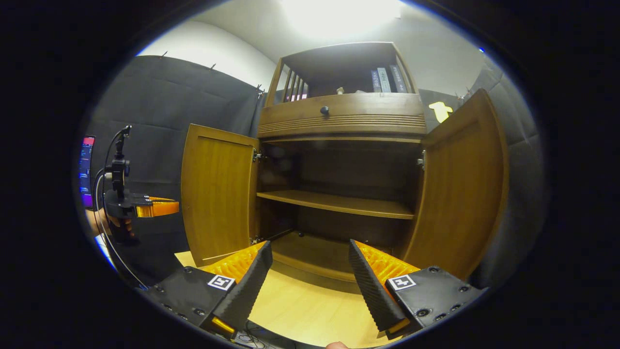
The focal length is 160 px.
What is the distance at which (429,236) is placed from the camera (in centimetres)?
21.0

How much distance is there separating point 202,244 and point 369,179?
28.13 inches

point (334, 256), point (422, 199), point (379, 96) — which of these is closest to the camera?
point (422, 199)

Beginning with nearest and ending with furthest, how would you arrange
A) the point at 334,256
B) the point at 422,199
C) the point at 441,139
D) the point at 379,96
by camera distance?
the point at 441,139 < the point at 422,199 < the point at 379,96 < the point at 334,256

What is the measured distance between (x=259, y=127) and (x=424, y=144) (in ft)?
1.726

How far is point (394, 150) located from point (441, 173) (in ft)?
0.968

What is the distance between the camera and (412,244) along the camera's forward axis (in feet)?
0.935

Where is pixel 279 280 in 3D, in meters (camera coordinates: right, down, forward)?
(-0.120, 0.434, 0.454)

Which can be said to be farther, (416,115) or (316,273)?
(316,273)

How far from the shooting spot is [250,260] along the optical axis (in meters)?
0.100

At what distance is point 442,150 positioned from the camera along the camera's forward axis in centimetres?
19.4

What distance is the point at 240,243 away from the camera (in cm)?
50.0

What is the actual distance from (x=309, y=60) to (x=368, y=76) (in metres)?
0.333

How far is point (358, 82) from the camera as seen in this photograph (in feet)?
2.319

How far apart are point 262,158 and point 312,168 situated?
0.915 feet

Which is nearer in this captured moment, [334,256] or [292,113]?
[292,113]

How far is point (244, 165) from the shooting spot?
1.641ft

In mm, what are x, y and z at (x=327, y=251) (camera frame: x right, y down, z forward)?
(71, 375, 627)

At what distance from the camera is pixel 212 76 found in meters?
0.803

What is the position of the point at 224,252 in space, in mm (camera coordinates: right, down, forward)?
(-317, 307, 441)

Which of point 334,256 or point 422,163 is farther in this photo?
point 334,256

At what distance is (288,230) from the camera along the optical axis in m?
0.785

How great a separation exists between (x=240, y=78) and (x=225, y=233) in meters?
1.518
